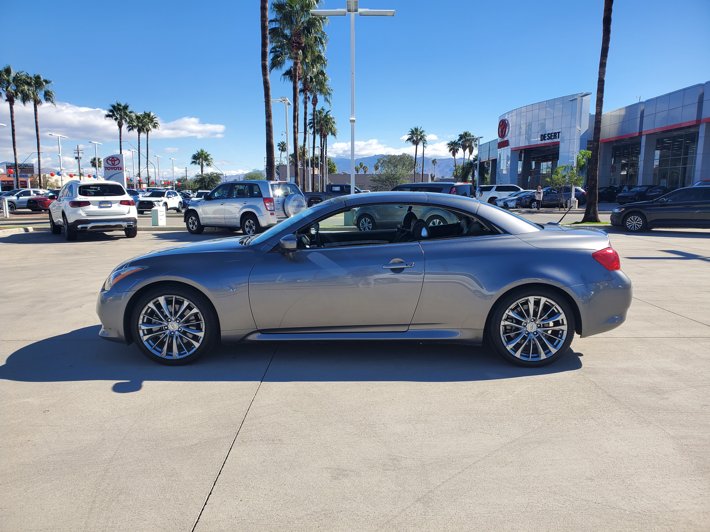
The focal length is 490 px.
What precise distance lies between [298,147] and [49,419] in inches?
1372

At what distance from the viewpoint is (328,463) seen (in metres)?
2.82

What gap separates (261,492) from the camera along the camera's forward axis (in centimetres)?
255

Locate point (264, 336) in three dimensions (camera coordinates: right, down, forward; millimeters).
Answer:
(-786, 612, 4258)

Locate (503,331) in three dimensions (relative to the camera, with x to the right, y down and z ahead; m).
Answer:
(1.28, 0.56, 4.23)

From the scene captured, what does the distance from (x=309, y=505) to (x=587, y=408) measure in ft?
7.19

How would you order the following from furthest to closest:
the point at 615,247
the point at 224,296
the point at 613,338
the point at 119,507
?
the point at 615,247, the point at 613,338, the point at 224,296, the point at 119,507

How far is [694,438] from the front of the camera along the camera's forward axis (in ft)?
10.1

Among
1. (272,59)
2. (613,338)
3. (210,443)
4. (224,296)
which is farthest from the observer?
(272,59)

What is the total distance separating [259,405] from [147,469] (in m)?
0.94

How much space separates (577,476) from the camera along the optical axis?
8.85 feet

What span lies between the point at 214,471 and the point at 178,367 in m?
1.77

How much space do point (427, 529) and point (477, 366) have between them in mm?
2221

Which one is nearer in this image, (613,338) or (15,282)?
(613,338)

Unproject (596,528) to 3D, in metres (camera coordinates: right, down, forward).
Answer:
(1.13, 1.23, 2.28)

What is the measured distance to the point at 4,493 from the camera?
2561 mm

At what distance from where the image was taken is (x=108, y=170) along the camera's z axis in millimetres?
23266

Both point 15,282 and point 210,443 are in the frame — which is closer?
point 210,443

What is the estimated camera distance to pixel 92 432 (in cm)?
319

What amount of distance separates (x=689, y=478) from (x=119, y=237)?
16.4 metres

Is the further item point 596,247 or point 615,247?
point 615,247

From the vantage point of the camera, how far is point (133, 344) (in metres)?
5.05

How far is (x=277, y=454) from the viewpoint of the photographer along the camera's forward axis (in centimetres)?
292
